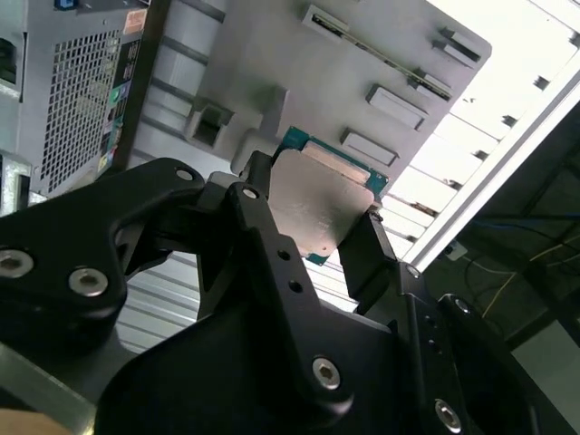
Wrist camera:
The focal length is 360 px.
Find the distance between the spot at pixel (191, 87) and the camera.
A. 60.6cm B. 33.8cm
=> B
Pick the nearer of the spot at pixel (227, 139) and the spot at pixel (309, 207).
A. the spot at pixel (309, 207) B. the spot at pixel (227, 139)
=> A
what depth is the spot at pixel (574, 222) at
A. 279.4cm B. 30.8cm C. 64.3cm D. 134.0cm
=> D
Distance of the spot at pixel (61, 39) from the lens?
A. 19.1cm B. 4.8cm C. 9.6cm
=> A
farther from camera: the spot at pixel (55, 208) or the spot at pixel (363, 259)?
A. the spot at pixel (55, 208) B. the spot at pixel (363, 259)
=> B
